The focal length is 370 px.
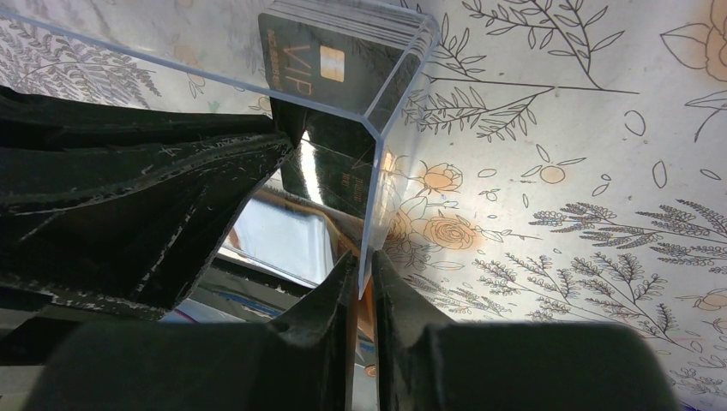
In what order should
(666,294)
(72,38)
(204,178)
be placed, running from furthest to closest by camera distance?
(72,38) → (666,294) → (204,178)

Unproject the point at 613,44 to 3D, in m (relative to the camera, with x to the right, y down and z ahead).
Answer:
(0.073, -0.049, 0.108)

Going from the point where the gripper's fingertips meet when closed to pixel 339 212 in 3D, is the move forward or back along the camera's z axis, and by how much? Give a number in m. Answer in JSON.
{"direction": "forward", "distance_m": 0.062}

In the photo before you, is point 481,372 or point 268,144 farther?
point 268,144

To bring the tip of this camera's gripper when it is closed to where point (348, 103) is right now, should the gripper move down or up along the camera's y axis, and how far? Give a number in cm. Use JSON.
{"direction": "up", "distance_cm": 5.3}

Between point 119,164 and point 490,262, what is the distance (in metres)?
0.176

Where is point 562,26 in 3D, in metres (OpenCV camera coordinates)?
(0.058, -0.055, 0.109)

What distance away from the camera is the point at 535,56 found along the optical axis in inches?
4.66

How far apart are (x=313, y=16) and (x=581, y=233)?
14.3 cm

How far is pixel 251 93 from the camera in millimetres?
177

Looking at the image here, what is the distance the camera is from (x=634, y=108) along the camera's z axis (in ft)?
0.389

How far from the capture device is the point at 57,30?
0.190 metres

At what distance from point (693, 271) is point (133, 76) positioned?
290 millimetres

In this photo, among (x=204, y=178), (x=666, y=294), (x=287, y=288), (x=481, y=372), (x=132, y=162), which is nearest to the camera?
(x=481, y=372)

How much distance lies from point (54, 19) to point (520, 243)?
0.264 meters

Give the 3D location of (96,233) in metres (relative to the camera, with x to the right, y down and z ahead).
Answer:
(-0.079, 0.007, 0.107)

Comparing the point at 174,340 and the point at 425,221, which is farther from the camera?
the point at 425,221

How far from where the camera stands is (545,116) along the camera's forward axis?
0.434 feet

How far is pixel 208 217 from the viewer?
14.0 centimetres

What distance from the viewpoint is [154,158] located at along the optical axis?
10.6 centimetres

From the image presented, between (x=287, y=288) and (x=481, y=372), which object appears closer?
(x=481, y=372)

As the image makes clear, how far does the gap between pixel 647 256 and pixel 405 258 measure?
123 millimetres

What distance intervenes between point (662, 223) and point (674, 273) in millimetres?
33

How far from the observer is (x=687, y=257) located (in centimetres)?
15.3

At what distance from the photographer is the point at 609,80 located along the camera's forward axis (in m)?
0.116

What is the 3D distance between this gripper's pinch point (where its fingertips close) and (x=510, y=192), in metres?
0.071

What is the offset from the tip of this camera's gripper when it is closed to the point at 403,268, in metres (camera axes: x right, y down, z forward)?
(0.025, 0.020, 0.093)
